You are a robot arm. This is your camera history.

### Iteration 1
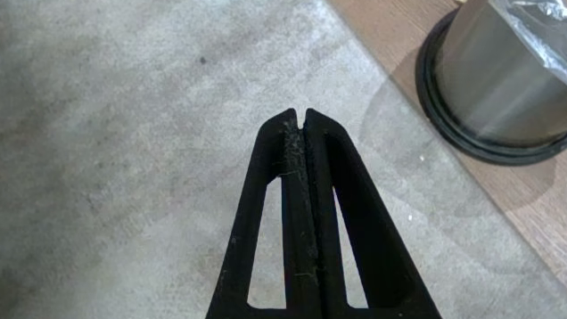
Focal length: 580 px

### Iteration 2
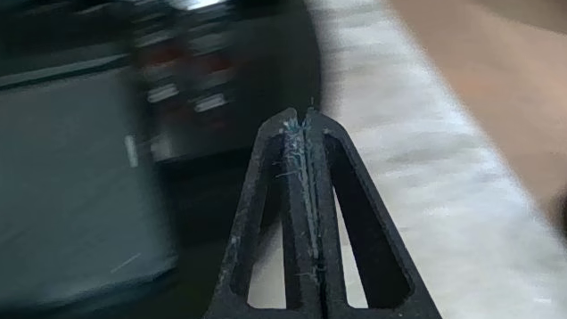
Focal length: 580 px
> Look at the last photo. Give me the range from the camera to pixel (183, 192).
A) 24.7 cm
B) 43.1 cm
B) 43.1 cm
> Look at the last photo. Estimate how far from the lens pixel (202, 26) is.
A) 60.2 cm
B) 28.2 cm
A) 60.2 cm
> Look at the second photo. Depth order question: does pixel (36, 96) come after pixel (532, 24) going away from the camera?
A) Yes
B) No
B) No
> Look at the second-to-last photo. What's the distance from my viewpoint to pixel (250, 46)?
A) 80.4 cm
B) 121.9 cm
A) 80.4 cm
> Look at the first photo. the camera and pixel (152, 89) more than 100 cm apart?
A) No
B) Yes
A) No
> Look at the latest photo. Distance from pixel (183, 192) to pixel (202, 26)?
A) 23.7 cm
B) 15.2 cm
A) 23.7 cm
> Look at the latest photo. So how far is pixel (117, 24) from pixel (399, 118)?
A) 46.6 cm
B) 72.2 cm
B) 72.2 cm
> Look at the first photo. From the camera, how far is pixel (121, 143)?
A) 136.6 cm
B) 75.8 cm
B) 75.8 cm
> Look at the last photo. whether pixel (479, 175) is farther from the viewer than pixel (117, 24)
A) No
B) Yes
B) Yes
